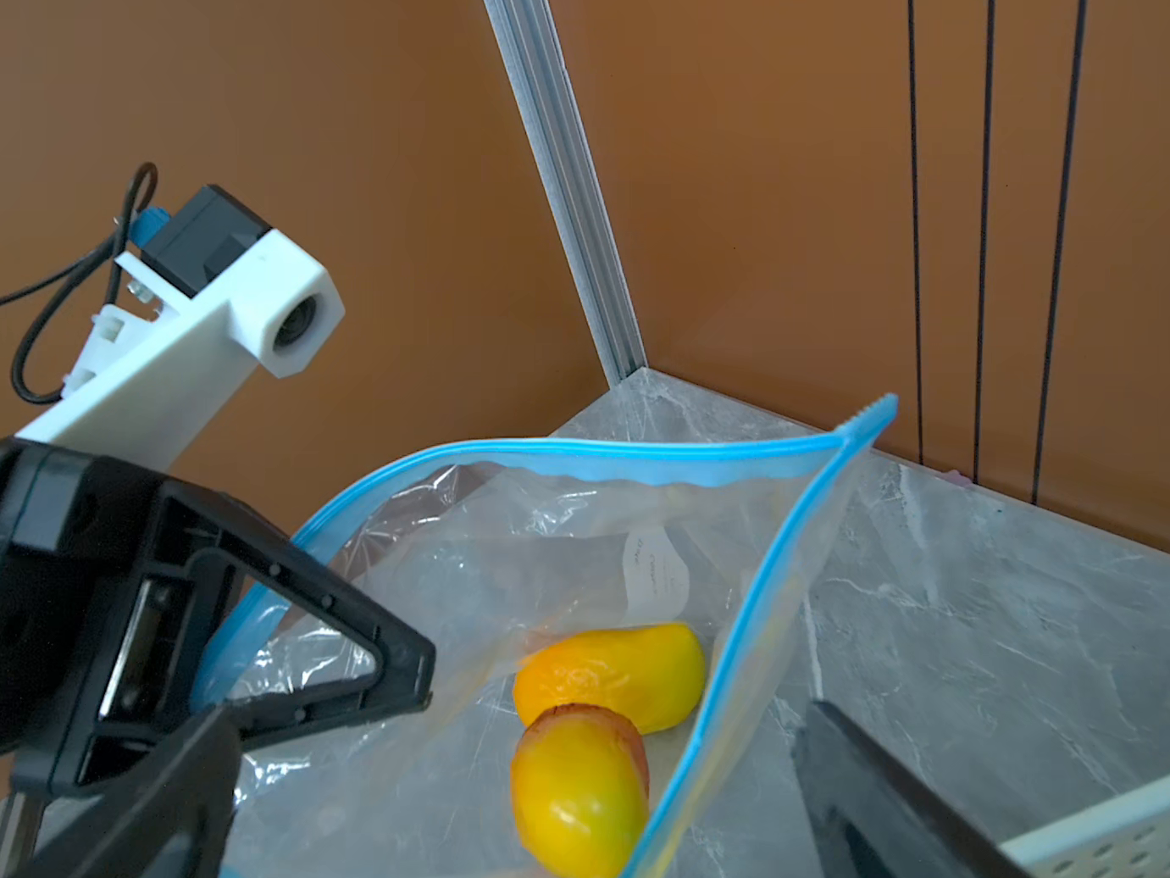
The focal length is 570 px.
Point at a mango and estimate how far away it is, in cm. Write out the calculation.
Pixel: (577, 760)
Edges: (511, 794), (648, 794)
Apparent size = 648 - 511 = 137 px
Physical size ≈ 5.7 cm
Depth = focal length · physical size / apparent size = 570 · 5.7 / 137 = 23.7 cm
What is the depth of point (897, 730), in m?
0.30
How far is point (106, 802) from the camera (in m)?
0.07
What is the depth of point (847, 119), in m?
0.37
